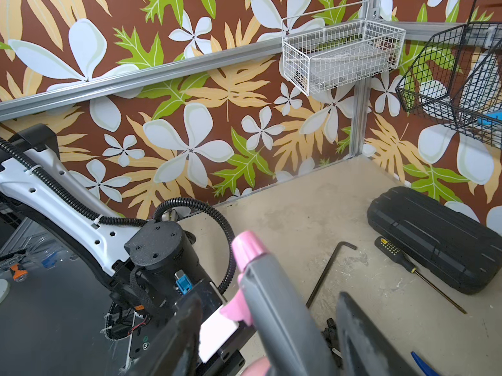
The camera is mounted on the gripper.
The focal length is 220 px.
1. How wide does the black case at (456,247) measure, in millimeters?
141
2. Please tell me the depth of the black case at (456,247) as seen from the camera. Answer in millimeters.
435
